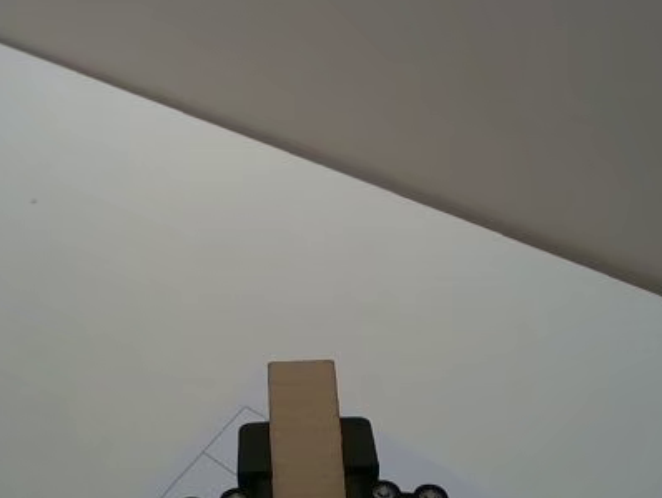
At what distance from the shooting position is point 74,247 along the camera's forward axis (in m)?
0.409

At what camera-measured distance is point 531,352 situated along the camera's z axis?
1.145 feet

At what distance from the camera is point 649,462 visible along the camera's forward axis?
307 millimetres

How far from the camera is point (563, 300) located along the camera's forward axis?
371mm

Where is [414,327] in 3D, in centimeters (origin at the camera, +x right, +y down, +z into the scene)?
(4.5, 4.3, 36.2)

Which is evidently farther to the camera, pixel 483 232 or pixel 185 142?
pixel 185 142

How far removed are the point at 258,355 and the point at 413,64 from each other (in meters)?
0.185

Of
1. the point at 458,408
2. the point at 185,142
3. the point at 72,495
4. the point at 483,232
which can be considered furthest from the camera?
the point at 185,142

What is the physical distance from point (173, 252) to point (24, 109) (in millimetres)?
225

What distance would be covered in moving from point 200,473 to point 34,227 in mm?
218

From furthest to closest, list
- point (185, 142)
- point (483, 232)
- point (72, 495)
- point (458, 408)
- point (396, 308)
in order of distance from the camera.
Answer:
point (185, 142) > point (483, 232) > point (396, 308) > point (458, 408) > point (72, 495)

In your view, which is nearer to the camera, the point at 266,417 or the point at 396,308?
the point at 266,417

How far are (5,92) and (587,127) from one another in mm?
458

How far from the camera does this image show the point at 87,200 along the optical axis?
441mm

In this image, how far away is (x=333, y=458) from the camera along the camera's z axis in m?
0.152

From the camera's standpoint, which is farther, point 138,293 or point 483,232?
point 483,232

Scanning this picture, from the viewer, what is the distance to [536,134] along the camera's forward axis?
1.190 ft

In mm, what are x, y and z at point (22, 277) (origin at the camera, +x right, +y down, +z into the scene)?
(-191, 17, 392)

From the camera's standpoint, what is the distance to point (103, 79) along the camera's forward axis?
1.800ft

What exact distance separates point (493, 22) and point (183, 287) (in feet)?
0.727

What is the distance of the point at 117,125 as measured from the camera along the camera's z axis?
0.503 metres

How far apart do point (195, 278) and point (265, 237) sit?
0.173 ft

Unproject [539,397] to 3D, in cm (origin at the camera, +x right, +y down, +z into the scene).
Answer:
(10.4, 7.4, 33.1)
